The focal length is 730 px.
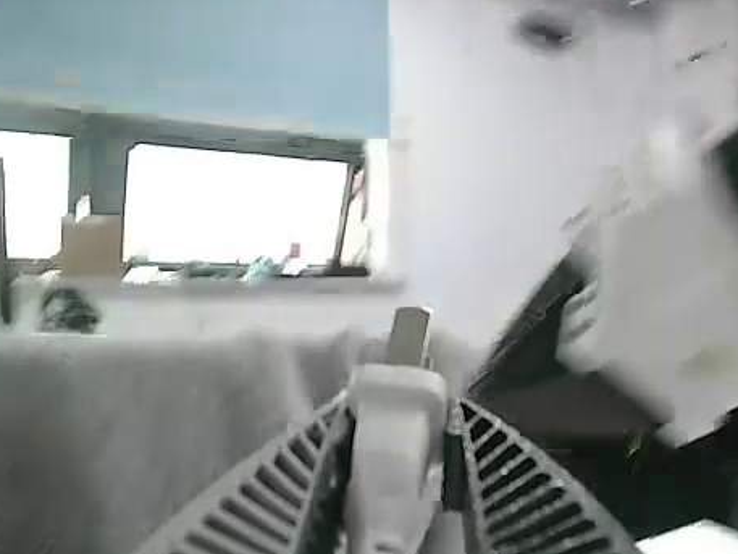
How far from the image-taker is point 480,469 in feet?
0.353

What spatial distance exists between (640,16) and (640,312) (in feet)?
9.940

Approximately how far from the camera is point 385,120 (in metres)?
2.382

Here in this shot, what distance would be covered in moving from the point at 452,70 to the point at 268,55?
67.6 cm

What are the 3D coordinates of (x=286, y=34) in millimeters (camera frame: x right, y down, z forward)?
(-250, -736, 2229)

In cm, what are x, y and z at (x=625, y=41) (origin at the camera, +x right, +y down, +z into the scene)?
(100.5, -92.3, 282.0)

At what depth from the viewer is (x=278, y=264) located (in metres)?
2.390

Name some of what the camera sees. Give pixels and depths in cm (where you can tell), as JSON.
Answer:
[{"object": "white plug", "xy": [388, 486], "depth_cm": 11.1}, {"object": "metal prong", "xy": [412, 338]}]

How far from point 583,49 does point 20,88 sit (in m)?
1.954

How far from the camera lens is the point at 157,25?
81.14 inches

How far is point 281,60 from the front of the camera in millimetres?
2232

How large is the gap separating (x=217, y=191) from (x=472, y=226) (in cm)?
92.6

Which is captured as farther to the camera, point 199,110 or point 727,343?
point 199,110

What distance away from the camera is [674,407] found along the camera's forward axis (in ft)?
0.561

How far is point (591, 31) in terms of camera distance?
276.8 cm

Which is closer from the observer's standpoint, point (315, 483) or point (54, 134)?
point (315, 483)

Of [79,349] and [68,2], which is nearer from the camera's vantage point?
[79,349]

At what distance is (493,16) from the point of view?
2.586m
